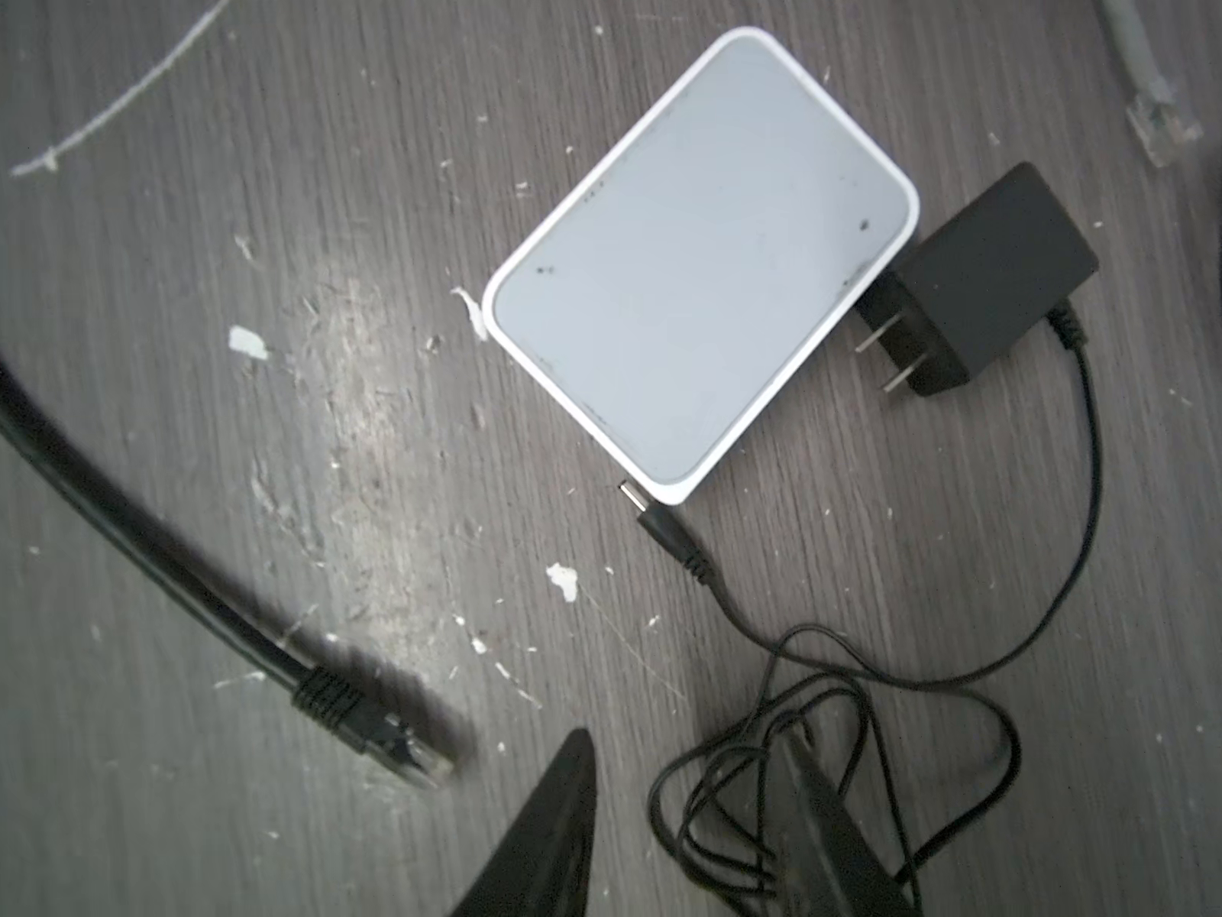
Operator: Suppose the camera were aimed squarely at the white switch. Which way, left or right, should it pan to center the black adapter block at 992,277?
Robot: right
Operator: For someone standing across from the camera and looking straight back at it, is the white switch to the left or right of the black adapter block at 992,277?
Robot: right
